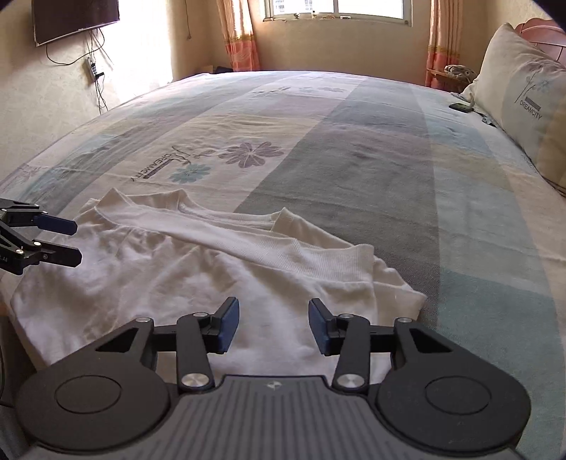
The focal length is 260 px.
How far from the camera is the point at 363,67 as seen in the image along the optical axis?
1857 mm

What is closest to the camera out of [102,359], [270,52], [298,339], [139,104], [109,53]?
[102,359]

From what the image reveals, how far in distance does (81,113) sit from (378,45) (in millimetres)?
2439

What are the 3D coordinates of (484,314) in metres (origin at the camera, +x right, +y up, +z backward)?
(0.194, -0.065, -0.179)

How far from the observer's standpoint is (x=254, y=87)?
906mm

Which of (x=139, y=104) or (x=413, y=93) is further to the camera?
(x=139, y=104)

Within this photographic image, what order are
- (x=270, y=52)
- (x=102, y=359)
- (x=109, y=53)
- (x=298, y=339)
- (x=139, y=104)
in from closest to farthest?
(x=102, y=359)
(x=298, y=339)
(x=139, y=104)
(x=109, y=53)
(x=270, y=52)

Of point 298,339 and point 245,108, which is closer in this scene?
point 298,339

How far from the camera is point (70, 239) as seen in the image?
284 mm

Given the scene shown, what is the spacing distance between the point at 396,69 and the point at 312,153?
7.011 feet

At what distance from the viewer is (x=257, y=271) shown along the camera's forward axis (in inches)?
8.74

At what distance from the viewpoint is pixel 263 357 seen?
0.547 feet

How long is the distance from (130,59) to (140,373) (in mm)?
2414

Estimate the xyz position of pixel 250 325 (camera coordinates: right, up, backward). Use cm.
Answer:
(-1.6, -5.9, -18.5)

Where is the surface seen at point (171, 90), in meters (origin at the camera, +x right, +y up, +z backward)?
(-0.541, 0.804, -1.145)

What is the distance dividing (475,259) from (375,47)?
7.720ft

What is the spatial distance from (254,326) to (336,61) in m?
2.509

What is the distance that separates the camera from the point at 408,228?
0.269 m

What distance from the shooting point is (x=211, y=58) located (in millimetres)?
2293

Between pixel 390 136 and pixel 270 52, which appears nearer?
pixel 390 136

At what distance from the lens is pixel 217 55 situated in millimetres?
2239

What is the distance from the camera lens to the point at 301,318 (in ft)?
0.619

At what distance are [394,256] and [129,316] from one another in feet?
0.829
